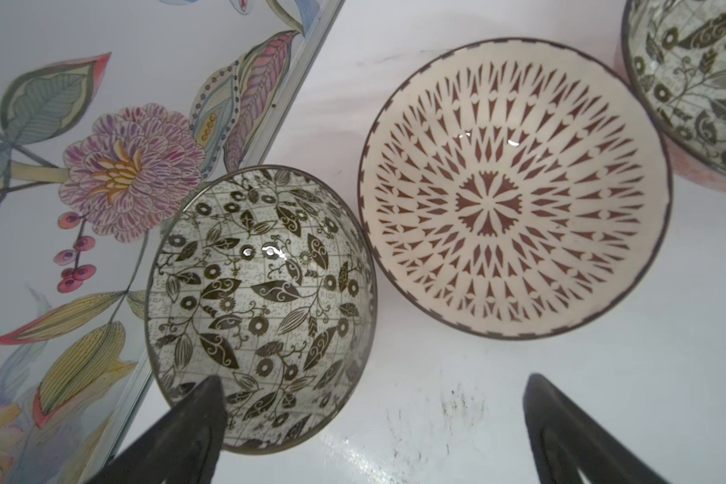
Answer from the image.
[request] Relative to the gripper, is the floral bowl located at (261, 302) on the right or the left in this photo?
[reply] left
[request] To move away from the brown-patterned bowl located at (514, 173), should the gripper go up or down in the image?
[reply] down
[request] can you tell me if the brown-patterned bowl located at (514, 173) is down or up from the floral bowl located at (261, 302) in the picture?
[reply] up
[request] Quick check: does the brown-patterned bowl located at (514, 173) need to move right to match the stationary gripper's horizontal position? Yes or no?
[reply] no
